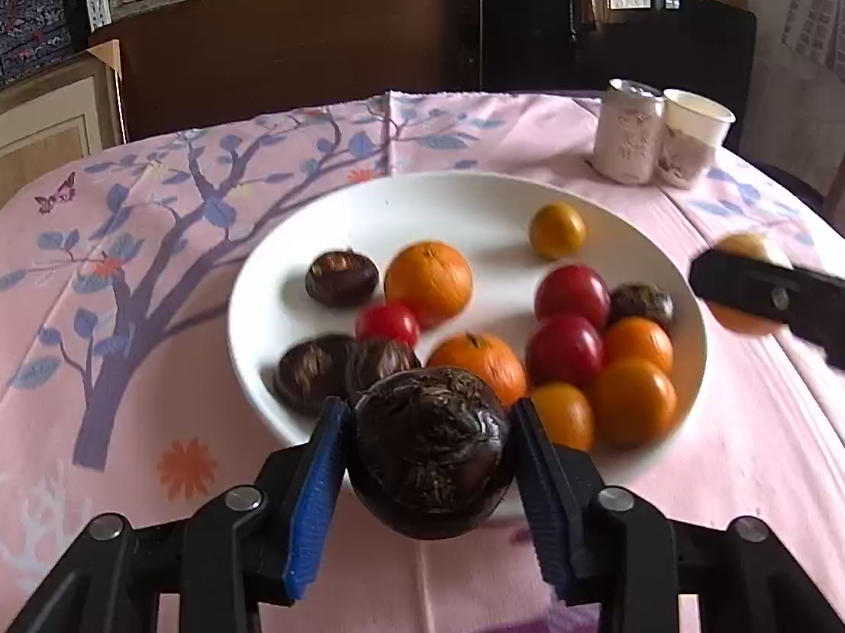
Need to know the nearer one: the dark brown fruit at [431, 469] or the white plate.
the dark brown fruit
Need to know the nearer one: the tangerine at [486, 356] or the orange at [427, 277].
the tangerine
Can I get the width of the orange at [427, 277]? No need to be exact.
4 cm
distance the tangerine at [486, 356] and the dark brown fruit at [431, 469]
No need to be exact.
10 cm
